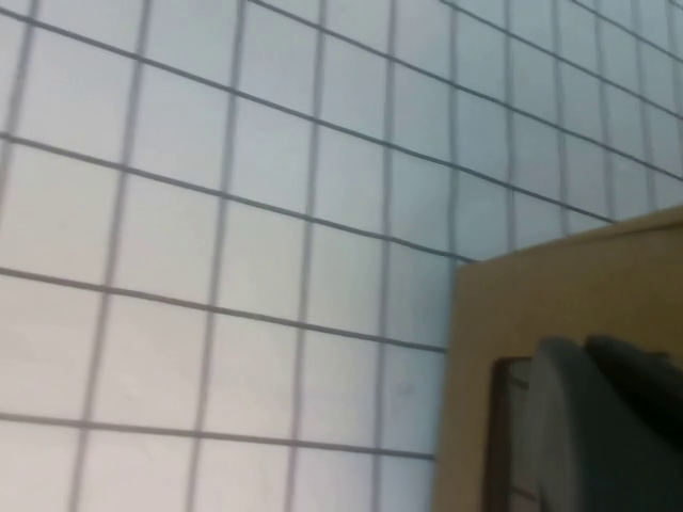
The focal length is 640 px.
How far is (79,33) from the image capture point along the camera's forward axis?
25.8 cm

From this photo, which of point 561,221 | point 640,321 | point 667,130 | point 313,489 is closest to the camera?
point 640,321

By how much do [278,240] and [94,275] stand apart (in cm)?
8.0

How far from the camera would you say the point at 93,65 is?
259 mm

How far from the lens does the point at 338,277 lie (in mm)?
299

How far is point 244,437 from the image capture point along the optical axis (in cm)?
25.9

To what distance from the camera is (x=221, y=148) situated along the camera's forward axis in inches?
11.08

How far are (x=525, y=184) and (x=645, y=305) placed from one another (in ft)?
0.557

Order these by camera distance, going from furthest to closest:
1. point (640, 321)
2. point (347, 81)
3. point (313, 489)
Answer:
point (347, 81) > point (313, 489) > point (640, 321)

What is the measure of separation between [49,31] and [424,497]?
0.829 ft

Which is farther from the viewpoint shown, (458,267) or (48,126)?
(458,267)

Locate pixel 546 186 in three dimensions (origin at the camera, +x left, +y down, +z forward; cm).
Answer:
(-13.1, -5.1, 39.5)

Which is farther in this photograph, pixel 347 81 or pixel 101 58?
pixel 347 81

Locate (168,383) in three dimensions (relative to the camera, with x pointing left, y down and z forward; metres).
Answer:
(0.063, 0.044, 0.248)

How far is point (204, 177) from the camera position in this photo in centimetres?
27.4

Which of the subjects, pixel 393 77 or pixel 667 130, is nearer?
pixel 393 77

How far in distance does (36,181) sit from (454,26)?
0.837ft

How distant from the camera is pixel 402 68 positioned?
1.153 feet

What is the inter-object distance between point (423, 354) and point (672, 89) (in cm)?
34.1

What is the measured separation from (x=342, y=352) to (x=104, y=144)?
0.437 ft

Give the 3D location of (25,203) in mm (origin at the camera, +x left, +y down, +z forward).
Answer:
(111, -24, 234)

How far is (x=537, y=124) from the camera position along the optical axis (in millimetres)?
403

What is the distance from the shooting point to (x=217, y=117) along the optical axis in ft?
0.930
